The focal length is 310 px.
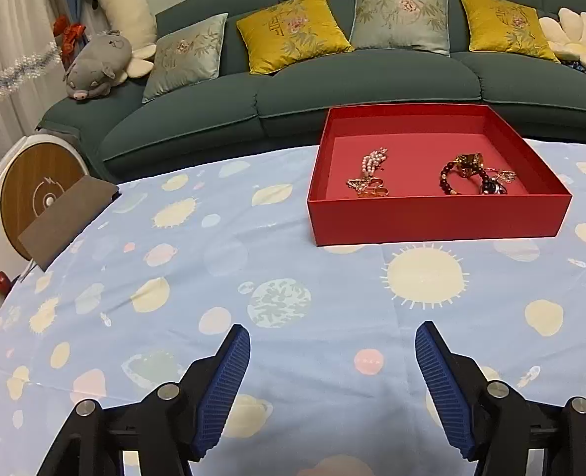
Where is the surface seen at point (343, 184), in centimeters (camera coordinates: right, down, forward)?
(5.6, -6.1, 34.3)

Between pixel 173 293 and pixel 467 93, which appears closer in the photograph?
pixel 173 293

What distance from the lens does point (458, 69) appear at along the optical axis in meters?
0.779

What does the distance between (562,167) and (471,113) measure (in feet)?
0.514

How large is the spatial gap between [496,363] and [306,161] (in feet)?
1.095

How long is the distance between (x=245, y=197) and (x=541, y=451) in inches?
14.91

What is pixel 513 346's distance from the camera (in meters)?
0.159

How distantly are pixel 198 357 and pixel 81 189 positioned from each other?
1.602 feet

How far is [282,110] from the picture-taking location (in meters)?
0.888

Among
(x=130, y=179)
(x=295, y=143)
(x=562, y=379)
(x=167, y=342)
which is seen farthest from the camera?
(x=130, y=179)

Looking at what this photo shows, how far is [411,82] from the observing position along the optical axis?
787mm

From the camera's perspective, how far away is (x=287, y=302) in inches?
9.39

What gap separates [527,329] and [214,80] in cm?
130.9

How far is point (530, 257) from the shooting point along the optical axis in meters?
0.206

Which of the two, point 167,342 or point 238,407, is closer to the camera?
point 238,407

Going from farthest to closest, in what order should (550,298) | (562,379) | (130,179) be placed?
(130,179)
(550,298)
(562,379)

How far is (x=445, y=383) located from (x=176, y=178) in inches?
18.82

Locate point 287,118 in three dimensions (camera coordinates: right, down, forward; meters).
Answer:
(-0.023, -0.367, 0.898)

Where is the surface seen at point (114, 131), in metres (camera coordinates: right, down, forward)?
(-0.741, -0.435, 1.058)

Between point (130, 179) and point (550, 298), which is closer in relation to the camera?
point (550, 298)

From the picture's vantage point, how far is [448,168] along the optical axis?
1.036 ft

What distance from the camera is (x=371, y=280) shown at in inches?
9.28

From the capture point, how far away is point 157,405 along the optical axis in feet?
0.222
